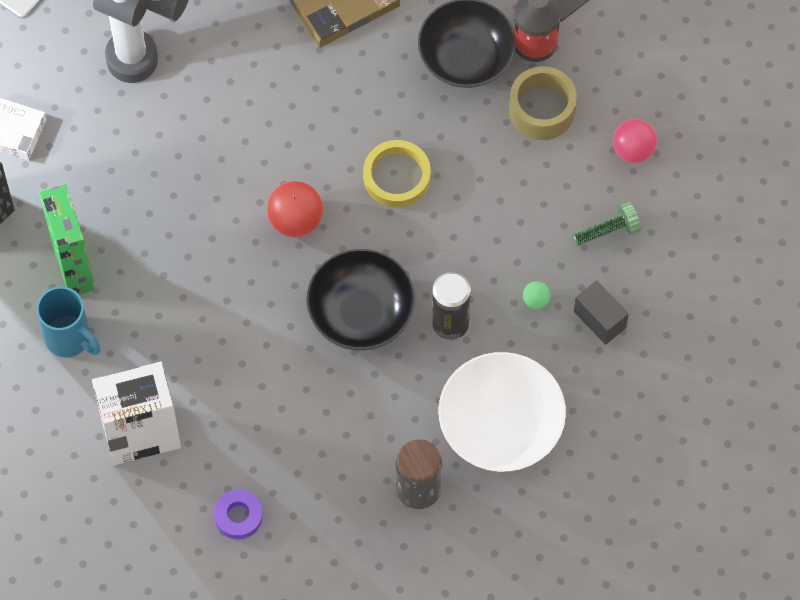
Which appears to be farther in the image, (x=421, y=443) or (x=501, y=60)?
(x=501, y=60)

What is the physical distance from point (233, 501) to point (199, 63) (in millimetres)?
700

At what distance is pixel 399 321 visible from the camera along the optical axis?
489.8 centimetres

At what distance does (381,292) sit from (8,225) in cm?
55.7

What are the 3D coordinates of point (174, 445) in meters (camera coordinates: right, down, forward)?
(-0.320, 0.206, 4.827)

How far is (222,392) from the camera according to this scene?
487.6 cm

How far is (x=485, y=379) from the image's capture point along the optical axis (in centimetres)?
486.6

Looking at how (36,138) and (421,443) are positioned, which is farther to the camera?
(36,138)

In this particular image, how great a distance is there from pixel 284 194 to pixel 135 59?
12.70 inches

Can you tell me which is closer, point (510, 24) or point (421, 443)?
point (421, 443)

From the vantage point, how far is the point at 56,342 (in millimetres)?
4846

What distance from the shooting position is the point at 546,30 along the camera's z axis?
4986mm

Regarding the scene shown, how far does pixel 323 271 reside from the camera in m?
4.907

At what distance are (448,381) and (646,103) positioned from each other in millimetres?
549

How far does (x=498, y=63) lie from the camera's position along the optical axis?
5.058 m

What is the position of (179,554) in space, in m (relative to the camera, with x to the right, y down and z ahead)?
(-0.310, 0.358, 4.784)

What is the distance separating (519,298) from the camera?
4930 millimetres

